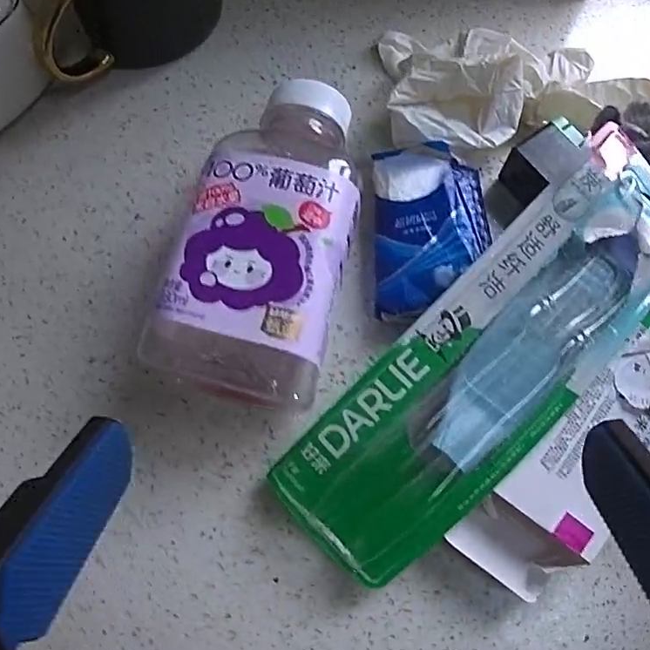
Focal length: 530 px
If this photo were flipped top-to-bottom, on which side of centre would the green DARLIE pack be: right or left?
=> Right.
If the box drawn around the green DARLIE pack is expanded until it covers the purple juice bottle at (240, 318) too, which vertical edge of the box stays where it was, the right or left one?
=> Right.
